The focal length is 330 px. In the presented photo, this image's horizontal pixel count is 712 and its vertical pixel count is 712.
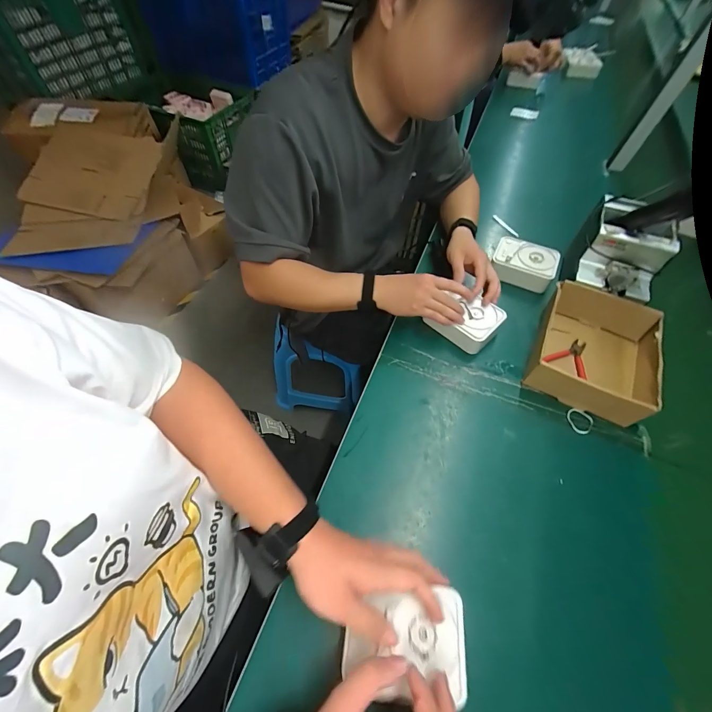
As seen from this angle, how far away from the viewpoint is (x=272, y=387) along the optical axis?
134.3 cm

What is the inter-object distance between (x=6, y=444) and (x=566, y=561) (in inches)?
22.92

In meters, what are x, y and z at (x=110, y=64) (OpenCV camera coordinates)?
(-1.318, -1.560, 1.743)

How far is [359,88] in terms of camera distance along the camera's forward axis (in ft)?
1.629

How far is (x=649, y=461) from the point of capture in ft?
1.634

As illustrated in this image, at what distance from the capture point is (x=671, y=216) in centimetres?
48.9

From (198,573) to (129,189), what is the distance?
60.67 inches

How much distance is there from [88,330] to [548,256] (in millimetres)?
766

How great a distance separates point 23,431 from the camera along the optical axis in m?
0.189

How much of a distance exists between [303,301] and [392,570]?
425mm

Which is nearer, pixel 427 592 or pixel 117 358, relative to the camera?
pixel 117 358

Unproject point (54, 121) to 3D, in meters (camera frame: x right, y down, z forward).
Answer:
(-1.340, -1.041, 1.445)

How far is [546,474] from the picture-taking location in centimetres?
48.0

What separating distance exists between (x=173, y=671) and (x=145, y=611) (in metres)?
0.065

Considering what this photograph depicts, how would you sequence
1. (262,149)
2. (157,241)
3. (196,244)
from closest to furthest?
(262,149)
(157,241)
(196,244)

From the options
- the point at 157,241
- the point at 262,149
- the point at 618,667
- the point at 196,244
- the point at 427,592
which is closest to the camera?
the point at 427,592

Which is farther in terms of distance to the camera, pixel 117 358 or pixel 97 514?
pixel 117 358

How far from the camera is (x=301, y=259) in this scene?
1.953 feet

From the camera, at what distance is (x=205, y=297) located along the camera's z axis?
155.3 centimetres

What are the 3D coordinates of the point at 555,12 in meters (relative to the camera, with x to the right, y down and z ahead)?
(0.223, -0.385, 0.364)

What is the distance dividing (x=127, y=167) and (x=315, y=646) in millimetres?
1792

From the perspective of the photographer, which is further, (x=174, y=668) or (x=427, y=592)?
(x=427, y=592)

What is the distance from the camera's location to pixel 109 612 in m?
0.227
